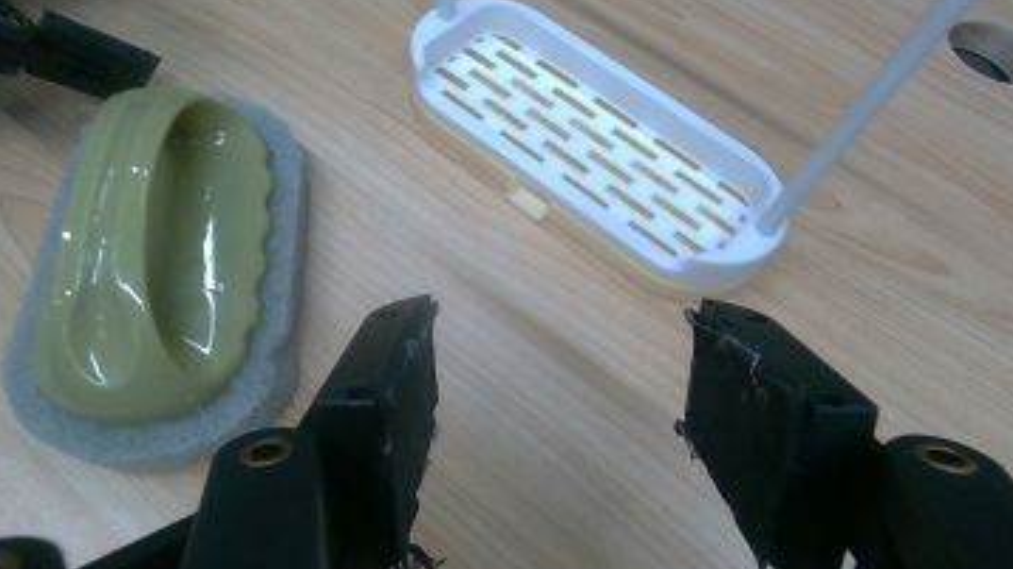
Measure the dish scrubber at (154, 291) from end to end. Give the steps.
Actual size ≈ 11.1 cm
Edges: (144, 464), (167, 91)
Size in pixels = √((167 − 144)² + (464 − 91)²) = 374 px
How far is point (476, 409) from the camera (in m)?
0.21
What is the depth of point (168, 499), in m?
0.18
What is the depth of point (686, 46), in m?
0.30
